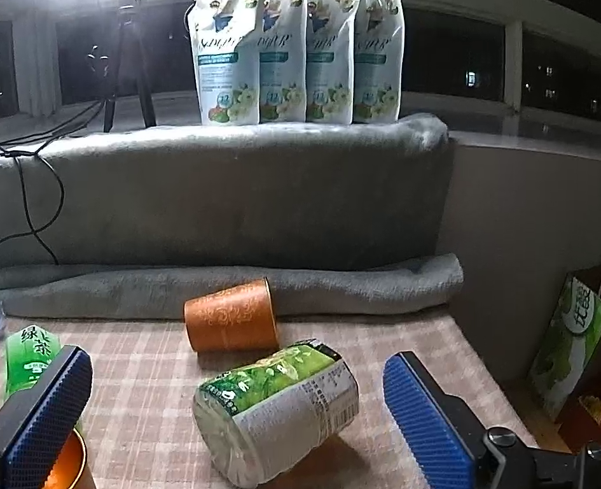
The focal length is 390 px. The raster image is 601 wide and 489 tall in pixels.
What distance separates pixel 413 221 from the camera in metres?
0.479

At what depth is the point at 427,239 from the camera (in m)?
0.493

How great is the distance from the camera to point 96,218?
417mm

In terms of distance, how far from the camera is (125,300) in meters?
0.417

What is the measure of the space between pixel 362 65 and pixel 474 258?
0.312 metres

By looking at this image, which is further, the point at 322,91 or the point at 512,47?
the point at 512,47

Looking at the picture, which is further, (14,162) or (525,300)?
(525,300)

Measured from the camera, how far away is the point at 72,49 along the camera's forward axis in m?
0.985

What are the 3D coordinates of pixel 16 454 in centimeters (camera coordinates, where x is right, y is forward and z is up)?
(-5.7, 5.7, -4.5)

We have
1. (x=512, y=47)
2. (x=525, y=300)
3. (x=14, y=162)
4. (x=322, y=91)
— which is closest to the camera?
(x=14, y=162)

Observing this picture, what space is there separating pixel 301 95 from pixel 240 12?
0.144 meters

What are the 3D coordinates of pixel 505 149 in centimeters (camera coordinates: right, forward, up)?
(27.6, 46.0, 12.3)

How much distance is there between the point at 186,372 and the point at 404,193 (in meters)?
0.317

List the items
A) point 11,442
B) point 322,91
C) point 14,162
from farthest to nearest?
point 322,91, point 14,162, point 11,442

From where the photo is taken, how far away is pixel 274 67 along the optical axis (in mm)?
499

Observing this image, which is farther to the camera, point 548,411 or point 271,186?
point 548,411

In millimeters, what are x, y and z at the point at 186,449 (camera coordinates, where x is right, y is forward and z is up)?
(-86, 275, -165)

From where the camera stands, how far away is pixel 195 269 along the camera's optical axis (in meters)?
0.437

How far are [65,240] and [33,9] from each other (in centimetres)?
98.2

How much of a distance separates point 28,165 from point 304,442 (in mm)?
421

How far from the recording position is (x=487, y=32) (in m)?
1.138

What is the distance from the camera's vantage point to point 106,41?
0.999 m

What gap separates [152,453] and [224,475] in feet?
0.212
